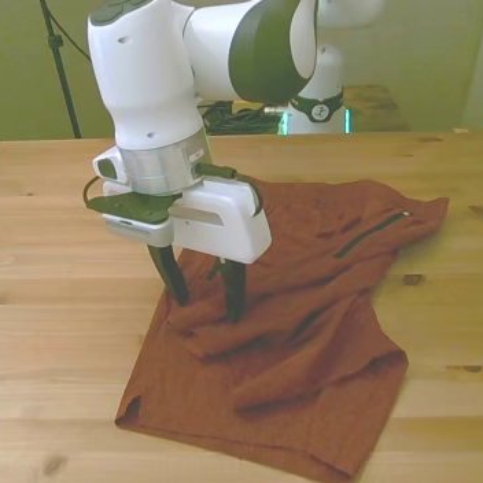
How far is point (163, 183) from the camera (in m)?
0.507
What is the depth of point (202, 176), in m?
0.518
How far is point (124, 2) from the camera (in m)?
0.466
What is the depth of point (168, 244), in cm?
61.9
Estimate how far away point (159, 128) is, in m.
0.487
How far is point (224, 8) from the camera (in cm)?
52.1
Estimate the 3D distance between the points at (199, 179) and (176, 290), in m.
0.183
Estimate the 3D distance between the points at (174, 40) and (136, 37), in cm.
3.6
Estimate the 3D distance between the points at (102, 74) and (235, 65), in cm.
11.9
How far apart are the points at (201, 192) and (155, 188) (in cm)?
4.3
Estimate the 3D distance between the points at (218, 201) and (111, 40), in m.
0.168
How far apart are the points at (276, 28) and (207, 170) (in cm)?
14.4
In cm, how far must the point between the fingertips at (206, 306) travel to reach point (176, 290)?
4.3
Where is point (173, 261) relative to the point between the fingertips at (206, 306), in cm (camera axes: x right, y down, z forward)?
-3.9, -5.2, 0.4
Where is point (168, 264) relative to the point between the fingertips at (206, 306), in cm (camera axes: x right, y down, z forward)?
-4.4, -5.0, -0.2
